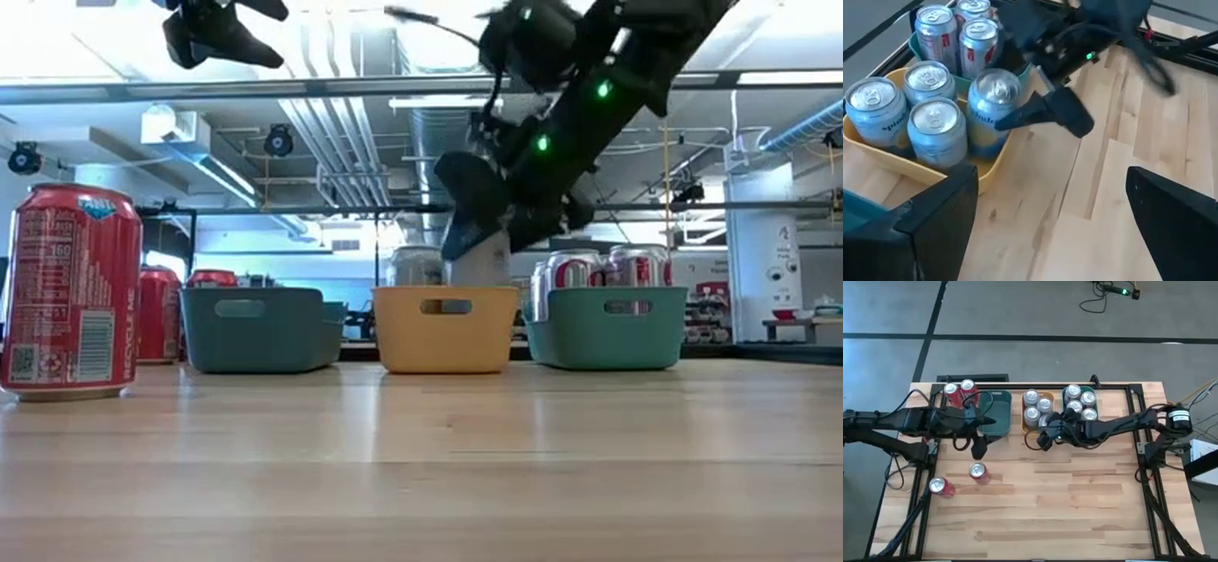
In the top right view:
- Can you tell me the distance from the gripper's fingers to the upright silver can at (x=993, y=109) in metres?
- 0.228 metres
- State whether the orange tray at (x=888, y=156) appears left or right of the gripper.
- Left
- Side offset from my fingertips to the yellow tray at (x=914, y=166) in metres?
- Left: 0.138 metres
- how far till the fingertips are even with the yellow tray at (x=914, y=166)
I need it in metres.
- 0.182 metres
